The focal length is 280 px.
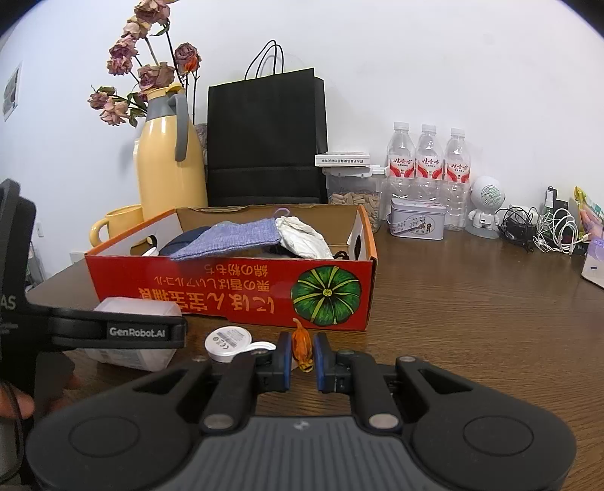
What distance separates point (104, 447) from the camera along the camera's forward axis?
0.123ft

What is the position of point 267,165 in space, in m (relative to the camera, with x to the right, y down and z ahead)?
(-0.073, -0.217, 0.542)

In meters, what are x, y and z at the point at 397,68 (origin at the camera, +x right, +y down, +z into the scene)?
(0.212, -0.456, 0.480)

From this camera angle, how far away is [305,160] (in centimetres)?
51.1

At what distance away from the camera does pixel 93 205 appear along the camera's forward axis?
2.820ft

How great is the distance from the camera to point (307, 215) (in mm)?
438

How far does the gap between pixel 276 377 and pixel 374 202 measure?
462 mm

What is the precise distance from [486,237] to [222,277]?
1.791 feet

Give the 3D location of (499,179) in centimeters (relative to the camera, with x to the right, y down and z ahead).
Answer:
(46.4, -22.0, 51.7)

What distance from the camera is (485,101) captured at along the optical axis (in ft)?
1.48

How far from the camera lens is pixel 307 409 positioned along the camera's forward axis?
0.17 m

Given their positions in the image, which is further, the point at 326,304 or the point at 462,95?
the point at 462,95

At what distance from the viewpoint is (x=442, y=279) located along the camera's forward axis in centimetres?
34.1

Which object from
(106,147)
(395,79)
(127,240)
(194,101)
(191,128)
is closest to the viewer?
(127,240)

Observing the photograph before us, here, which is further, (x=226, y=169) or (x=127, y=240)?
(x=226, y=169)

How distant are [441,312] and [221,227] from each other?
27.7 centimetres

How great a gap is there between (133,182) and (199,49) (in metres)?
0.47

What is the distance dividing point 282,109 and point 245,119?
0.281ft

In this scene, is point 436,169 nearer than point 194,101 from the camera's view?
Yes

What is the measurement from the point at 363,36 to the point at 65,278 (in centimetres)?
79.9

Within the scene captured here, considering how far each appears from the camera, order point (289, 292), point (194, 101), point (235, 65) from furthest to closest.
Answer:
point (194, 101) > point (235, 65) > point (289, 292)

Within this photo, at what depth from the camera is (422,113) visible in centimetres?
51.2

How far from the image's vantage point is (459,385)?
0.220 ft
